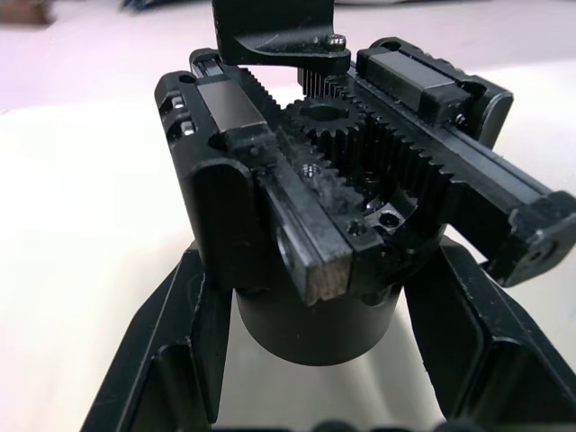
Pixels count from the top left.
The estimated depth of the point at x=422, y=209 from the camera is 2.8 inches.
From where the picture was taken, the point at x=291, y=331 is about 3.2 inches away.
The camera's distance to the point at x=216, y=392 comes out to 2.7 inches.
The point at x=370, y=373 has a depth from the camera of 4.2 inches.
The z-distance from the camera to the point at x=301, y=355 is 3.4 inches.
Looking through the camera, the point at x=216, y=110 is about 2.6 inches away.
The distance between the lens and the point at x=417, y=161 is 2.4 inches.
